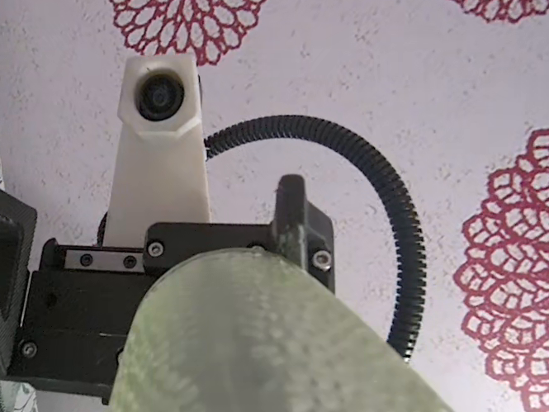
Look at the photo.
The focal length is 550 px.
Point <498, 290> is at a depth of seventy-nine centimetres.
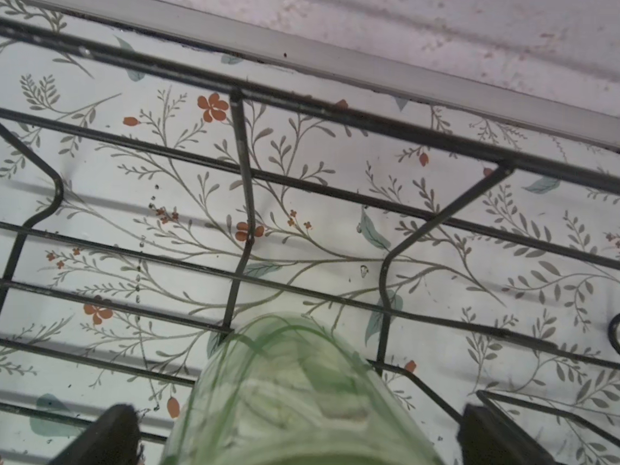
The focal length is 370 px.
Point <603, 351> is at a depth of twenty-three centimetres.
